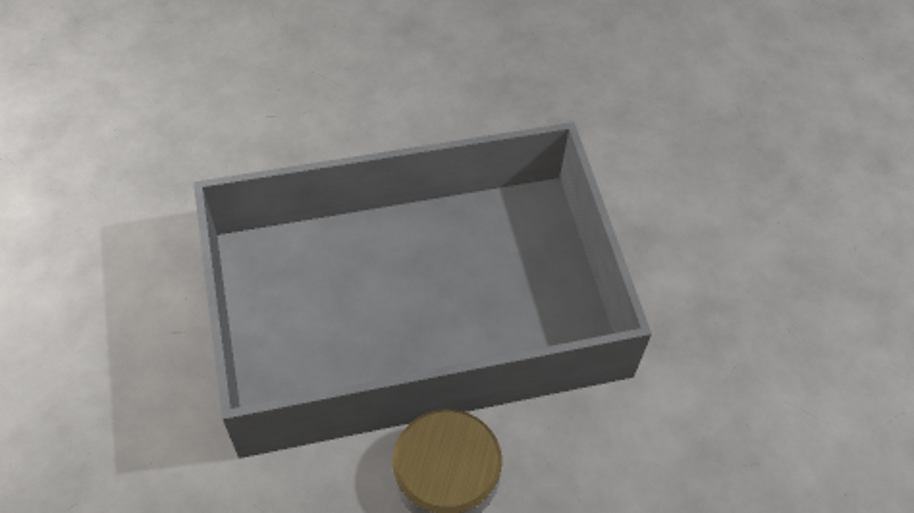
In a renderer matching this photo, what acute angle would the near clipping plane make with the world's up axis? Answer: ~58 degrees.
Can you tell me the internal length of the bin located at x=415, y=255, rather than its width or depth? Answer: ~31.9cm.
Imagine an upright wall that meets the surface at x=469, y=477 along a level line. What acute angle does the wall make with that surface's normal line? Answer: ~0 degrees.
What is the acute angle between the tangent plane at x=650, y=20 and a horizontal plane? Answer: ~0 degrees.
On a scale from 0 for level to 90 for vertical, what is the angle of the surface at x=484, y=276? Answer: ~0 degrees.
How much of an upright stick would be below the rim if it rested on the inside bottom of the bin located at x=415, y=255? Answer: ~7.3cm.
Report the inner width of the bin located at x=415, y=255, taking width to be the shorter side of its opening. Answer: ~20.4cm.
